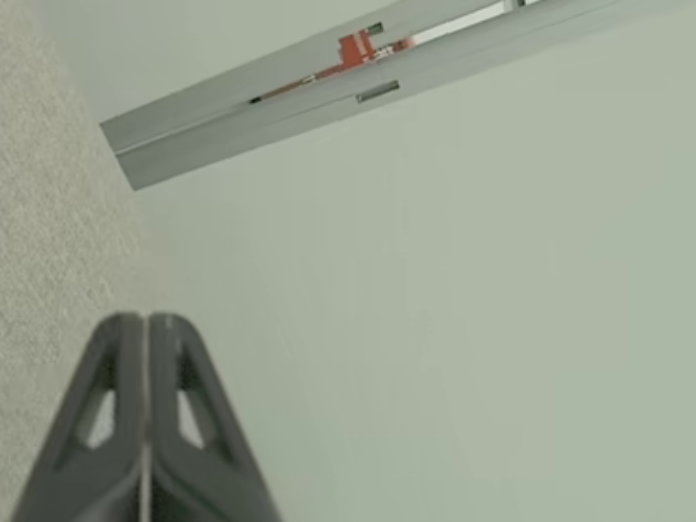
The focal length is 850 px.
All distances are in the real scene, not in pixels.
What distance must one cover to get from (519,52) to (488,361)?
29.9 centimetres

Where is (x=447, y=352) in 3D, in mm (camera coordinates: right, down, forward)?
(93, 87, 861)

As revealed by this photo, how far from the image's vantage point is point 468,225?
2.605 ft

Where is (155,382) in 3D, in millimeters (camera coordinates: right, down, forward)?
(-20, 13, 87)

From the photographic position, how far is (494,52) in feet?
2.359

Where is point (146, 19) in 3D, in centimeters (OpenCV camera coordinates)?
(-16.4, -20.4, 68.7)

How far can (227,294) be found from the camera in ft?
2.685

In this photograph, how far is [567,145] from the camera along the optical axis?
762 mm

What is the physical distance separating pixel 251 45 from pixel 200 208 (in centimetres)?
15.7

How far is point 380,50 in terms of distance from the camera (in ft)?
2.337

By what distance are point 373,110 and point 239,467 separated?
0.674m

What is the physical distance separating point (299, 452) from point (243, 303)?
0.196 m

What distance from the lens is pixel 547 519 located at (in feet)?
3.184

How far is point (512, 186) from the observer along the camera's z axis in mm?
778

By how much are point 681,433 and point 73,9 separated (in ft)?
2.317

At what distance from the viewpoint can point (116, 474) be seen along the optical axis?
74mm

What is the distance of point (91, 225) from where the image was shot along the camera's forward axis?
0.348m

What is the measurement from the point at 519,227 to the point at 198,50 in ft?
1.051
